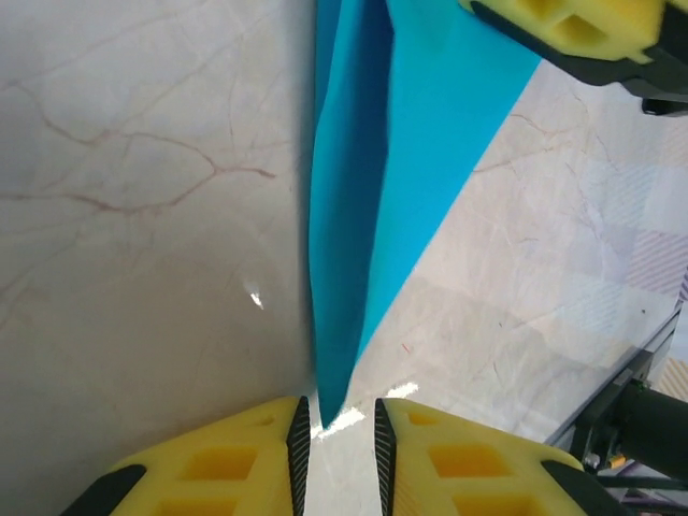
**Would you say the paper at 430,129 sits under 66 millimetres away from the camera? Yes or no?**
No

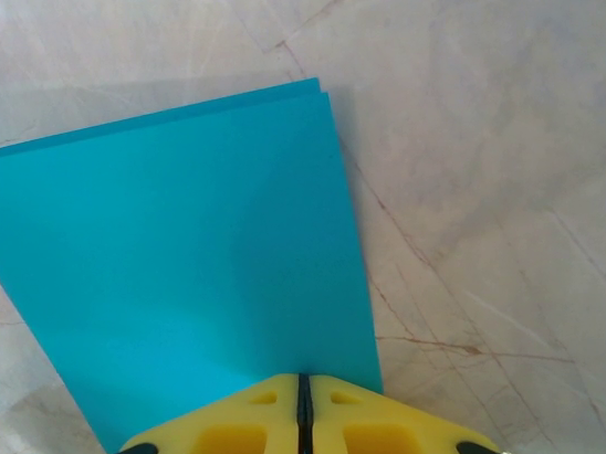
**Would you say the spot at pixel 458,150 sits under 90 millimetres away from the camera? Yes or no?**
Yes

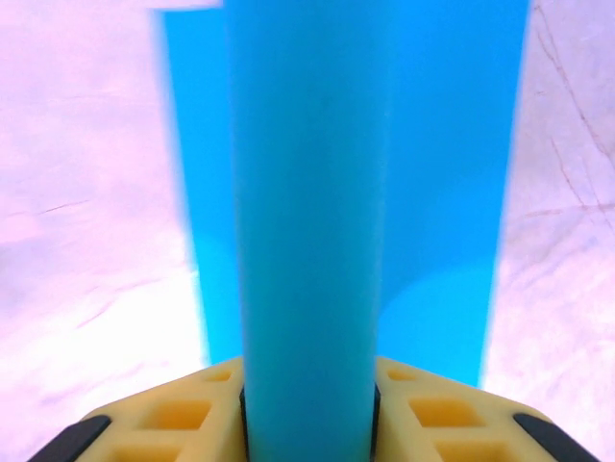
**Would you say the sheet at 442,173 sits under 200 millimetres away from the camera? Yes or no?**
Yes

